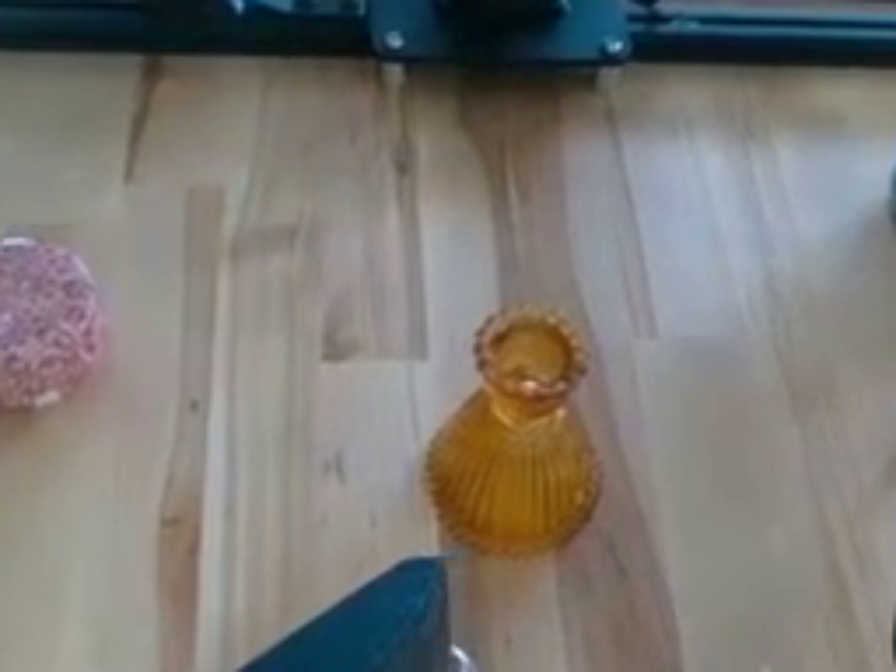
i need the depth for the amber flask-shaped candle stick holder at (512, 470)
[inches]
16.5in, roughly.

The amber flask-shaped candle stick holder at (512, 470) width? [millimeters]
Approximately 56mm.

